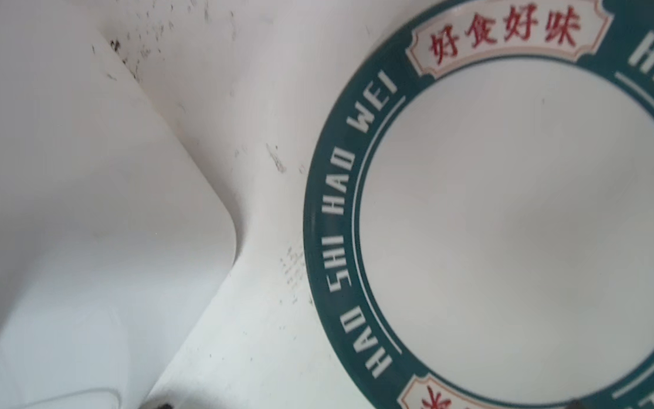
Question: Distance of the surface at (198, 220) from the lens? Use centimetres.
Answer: It's 21.6 cm away.

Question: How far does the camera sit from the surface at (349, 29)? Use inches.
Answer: The camera is 8.1 in from the surface at (349, 29).

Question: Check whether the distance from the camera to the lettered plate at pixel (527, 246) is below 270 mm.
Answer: yes

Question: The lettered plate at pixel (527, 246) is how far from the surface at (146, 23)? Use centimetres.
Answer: The distance is about 29.1 cm.

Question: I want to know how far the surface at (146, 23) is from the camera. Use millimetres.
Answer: Close to 300 mm.

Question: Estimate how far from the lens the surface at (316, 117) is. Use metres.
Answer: Looks like 0.218 m.

